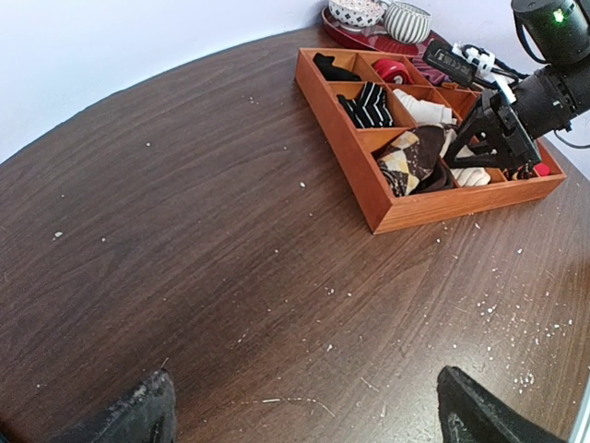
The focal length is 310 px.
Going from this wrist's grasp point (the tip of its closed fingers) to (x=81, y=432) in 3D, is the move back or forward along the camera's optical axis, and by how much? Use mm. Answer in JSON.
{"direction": "back", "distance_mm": 43}

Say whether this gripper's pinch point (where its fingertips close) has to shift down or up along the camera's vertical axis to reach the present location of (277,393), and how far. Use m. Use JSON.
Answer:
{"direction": "down", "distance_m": 0.068}

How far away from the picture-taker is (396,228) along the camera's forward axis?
11.59 inches

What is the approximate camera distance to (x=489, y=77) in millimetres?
239

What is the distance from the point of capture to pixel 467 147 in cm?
29.3

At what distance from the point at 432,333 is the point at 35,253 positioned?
380 millimetres

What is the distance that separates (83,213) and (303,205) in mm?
222

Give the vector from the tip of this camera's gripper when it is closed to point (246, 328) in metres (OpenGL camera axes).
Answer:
(-0.045, -0.023, -0.135)

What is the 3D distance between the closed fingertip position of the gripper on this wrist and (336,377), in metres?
0.141

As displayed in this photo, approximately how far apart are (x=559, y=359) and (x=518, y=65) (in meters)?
0.594

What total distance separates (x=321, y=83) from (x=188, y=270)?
0.253m

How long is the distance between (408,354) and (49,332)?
1.005ft

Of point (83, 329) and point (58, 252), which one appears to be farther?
point (58, 252)

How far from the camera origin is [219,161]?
30.8 centimetres

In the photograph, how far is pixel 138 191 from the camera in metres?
0.276

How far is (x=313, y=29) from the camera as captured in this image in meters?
0.520

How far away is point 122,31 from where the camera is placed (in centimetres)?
30.2

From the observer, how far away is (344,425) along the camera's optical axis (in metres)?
0.200

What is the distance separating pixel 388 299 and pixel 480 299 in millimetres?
105

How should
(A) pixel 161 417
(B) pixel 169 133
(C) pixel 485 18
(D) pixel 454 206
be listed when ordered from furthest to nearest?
1. (C) pixel 485 18
2. (B) pixel 169 133
3. (D) pixel 454 206
4. (A) pixel 161 417

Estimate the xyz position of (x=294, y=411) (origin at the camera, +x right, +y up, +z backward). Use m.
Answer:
(-0.007, -0.132, -0.201)

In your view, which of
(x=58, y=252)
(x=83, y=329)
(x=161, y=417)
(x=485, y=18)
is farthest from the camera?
(x=485, y=18)

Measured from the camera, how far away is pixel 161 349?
0.682ft

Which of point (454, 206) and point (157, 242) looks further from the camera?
point (454, 206)

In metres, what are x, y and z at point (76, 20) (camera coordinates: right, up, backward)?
(-0.272, 0.250, -0.242)

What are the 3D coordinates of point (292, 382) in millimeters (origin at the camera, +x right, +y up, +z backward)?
(-8, -113, -212)

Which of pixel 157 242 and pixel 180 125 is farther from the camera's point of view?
pixel 180 125
